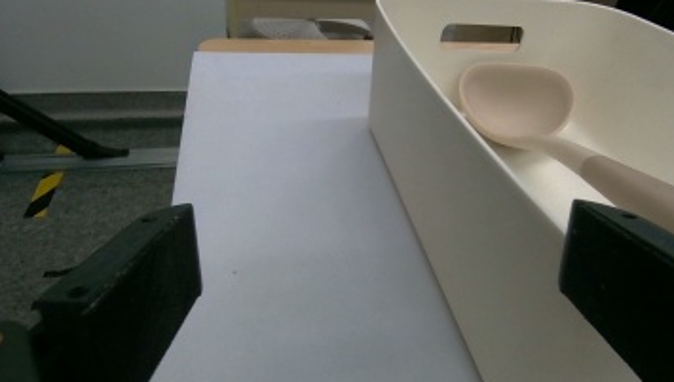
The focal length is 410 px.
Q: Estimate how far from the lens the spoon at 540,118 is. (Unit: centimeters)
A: Estimated at 32.0cm.
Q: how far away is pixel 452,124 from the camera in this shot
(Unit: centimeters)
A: Maybe 16.0cm.
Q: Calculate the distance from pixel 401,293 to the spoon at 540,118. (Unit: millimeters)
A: Just about 200mm.
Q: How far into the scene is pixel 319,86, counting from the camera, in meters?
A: Roughly 0.374m from the viewpoint.
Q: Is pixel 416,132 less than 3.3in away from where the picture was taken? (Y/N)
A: N
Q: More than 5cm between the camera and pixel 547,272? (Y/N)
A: Y
